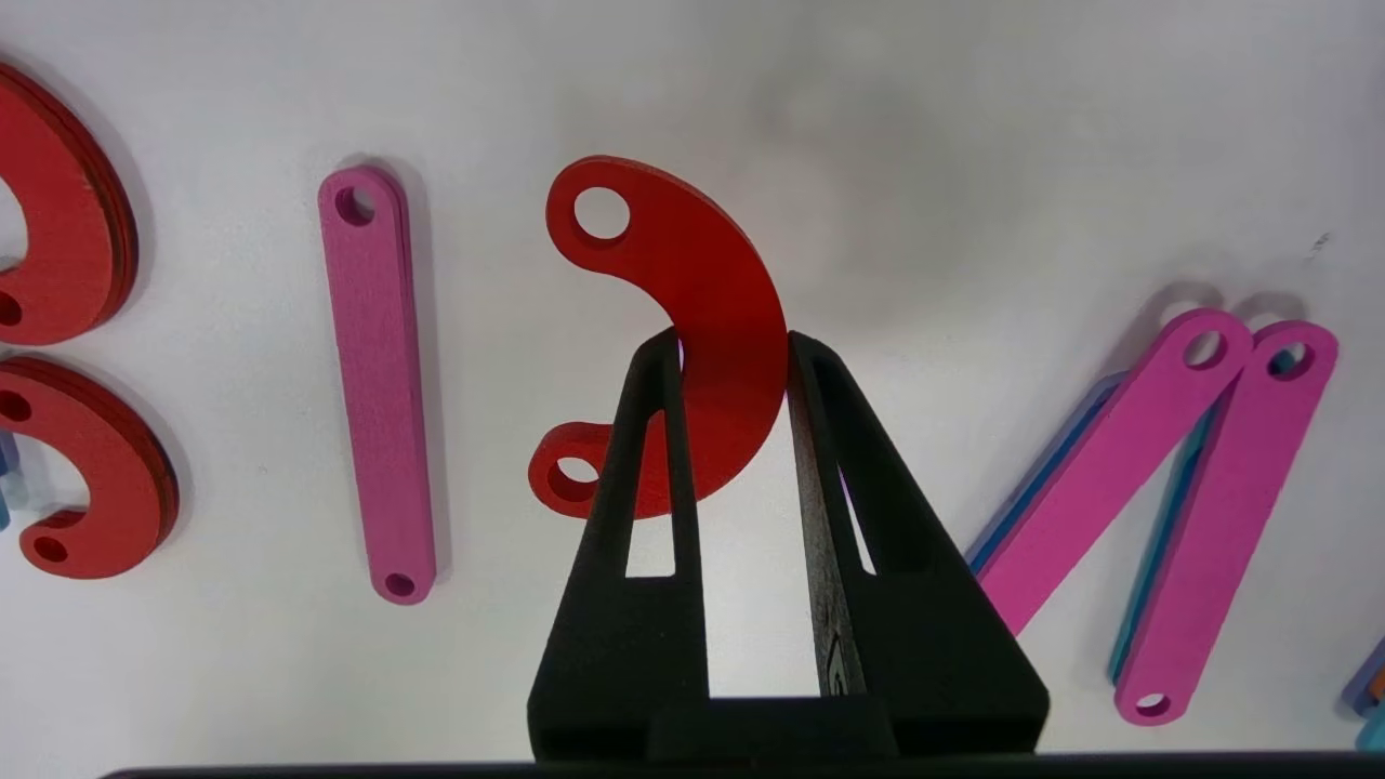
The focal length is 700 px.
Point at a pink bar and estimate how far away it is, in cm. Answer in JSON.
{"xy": [363, 236], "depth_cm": 16.3}
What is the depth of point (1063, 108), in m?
0.150
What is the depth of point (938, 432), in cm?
18.4
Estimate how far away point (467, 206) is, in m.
0.166
